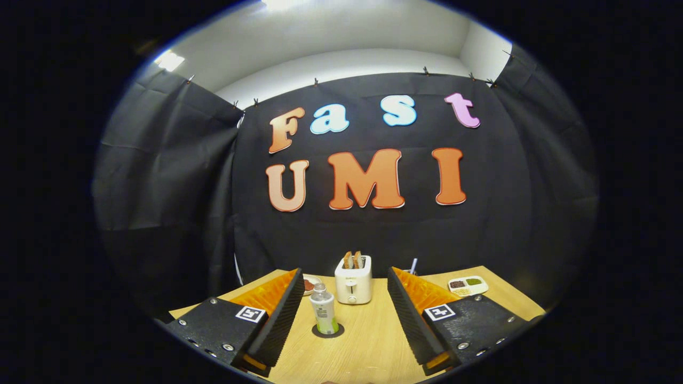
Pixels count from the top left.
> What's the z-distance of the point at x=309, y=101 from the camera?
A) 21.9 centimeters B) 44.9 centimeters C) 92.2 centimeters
C
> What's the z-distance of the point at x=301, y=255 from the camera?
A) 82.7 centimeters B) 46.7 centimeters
A
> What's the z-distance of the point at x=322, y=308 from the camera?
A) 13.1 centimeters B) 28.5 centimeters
B
